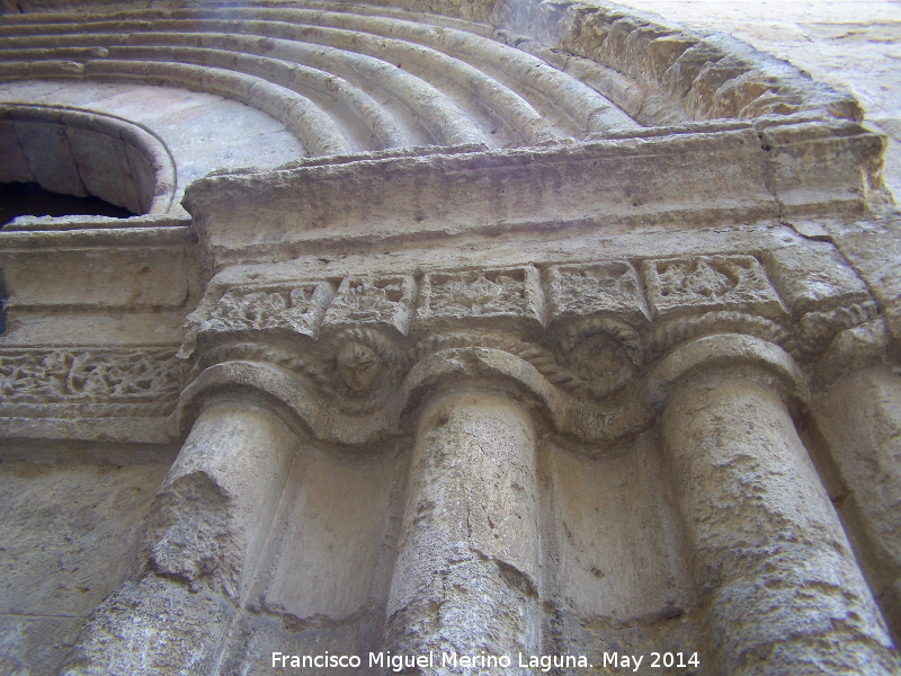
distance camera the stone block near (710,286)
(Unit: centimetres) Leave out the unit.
155
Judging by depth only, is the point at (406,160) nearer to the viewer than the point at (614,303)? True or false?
False
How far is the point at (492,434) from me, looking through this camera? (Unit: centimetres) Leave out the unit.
143
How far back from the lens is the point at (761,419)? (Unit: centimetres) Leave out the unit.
138
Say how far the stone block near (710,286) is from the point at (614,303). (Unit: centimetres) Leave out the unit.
17
